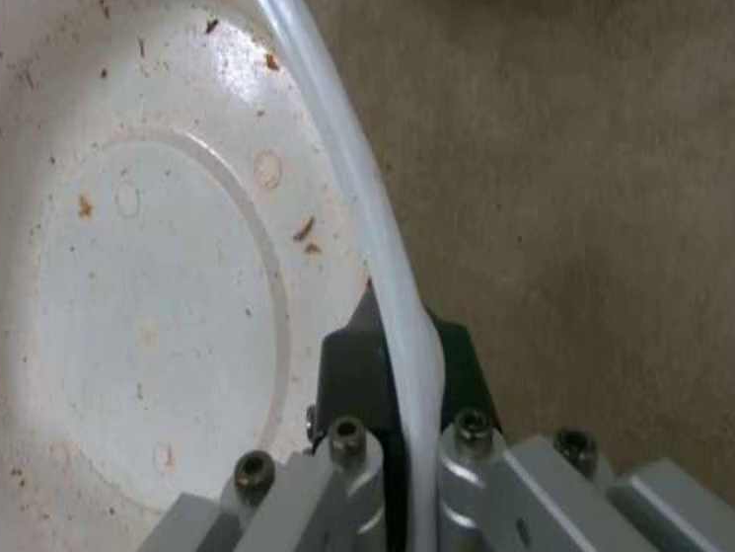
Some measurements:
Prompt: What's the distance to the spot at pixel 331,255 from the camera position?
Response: roughly 17.7 cm

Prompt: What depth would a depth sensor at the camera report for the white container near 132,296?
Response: roughly 18.9 cm

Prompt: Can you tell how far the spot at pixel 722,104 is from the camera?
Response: roughly 58.5 cm

